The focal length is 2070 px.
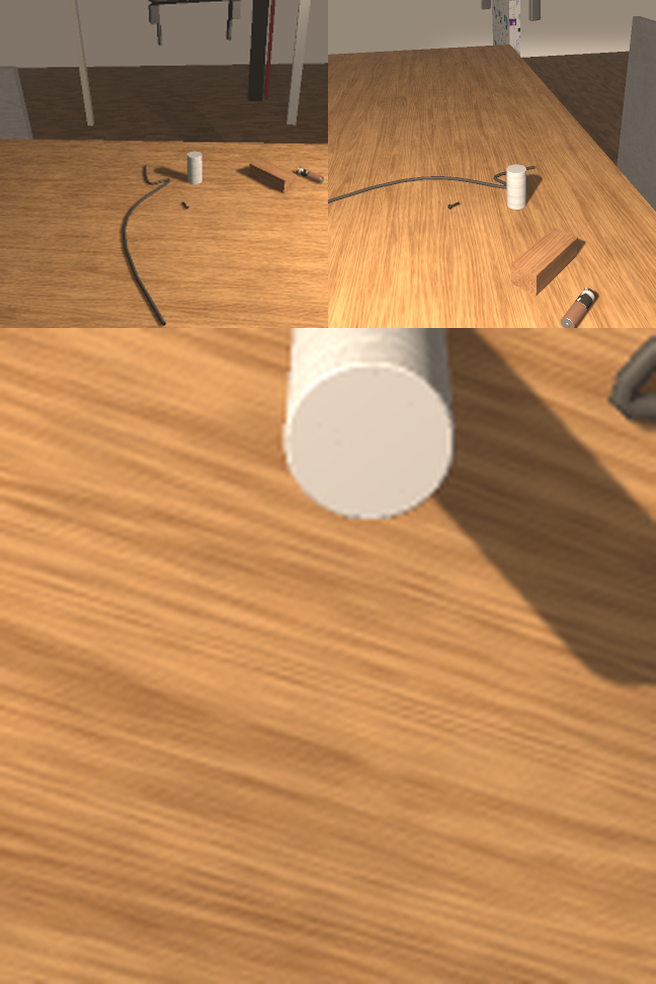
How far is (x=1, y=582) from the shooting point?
412 millimetres

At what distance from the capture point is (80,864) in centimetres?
44.4

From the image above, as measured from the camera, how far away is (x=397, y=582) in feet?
1.347

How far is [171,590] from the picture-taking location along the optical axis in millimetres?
412

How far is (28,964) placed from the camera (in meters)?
0.457
